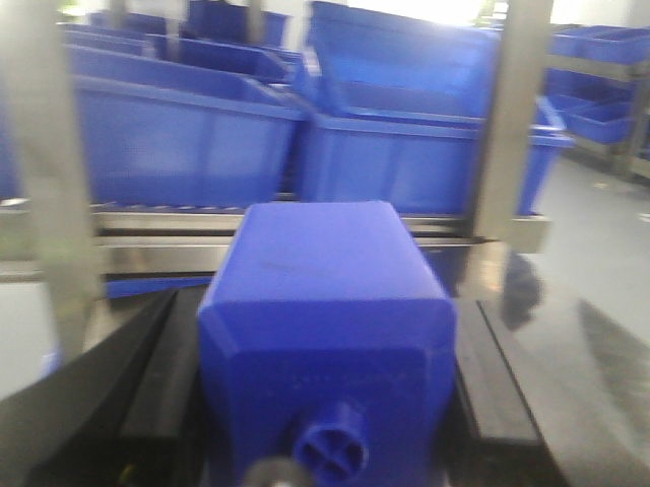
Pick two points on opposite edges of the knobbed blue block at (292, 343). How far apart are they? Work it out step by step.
Physical size ~ 4.1 cm
Edge pixels: (199, 343), (454, 343)
Size in the image = 454 - 199 = 255 px
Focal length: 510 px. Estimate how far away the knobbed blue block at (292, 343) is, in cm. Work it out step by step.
Depth = focal length * physical size / size in the image = 510 * 4.1 / 255 = 8.2 cm
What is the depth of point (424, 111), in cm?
108.6
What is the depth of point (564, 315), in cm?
63.6
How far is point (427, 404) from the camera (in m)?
0.08
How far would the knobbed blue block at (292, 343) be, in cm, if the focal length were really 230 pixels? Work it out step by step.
Depth = focal length * physical size / size in the image = 230 * 4.1 / 255 = 3.7 cm
